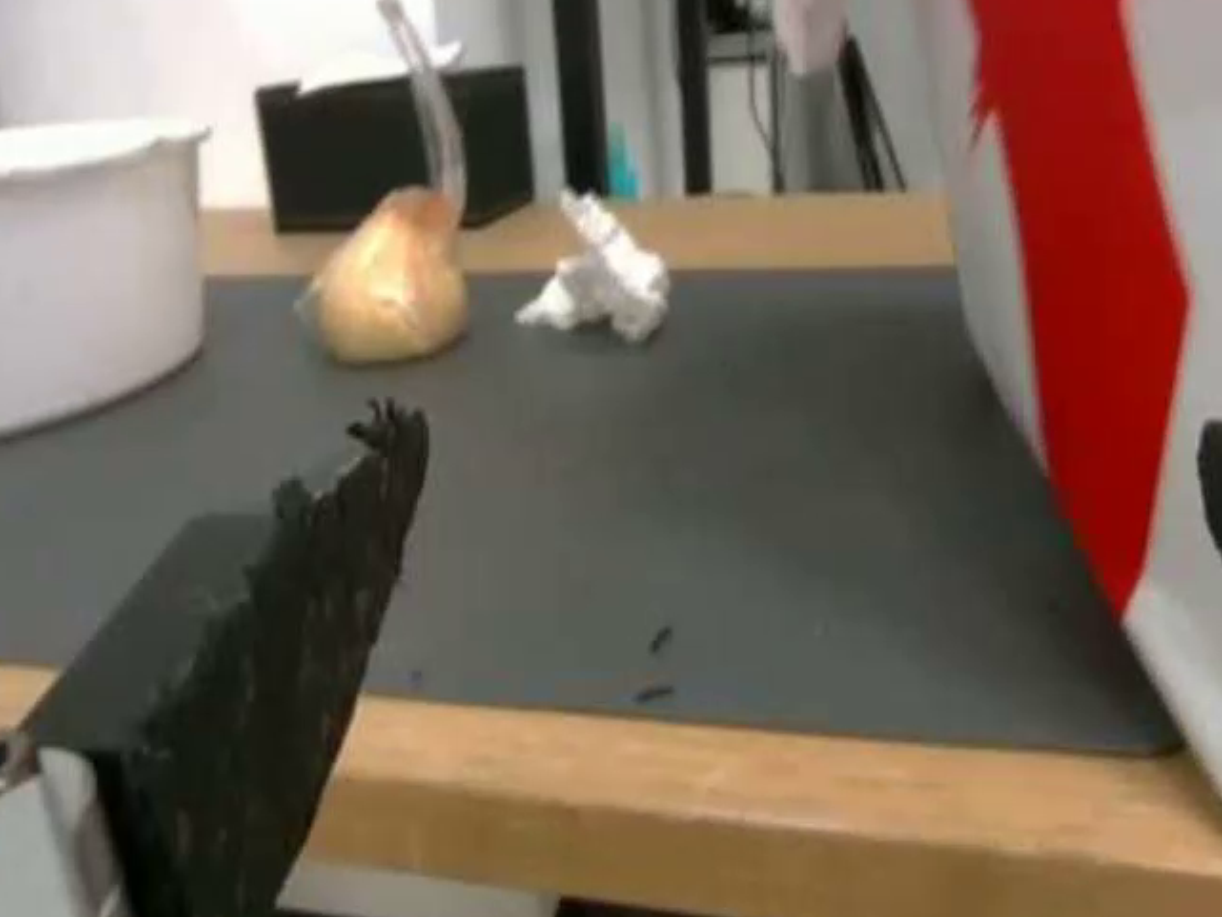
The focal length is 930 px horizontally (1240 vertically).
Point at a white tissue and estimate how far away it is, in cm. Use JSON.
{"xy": [614, 283], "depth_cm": 48.3}
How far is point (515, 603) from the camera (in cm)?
29.6
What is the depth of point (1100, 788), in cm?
21.9
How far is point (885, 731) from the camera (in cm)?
24.1
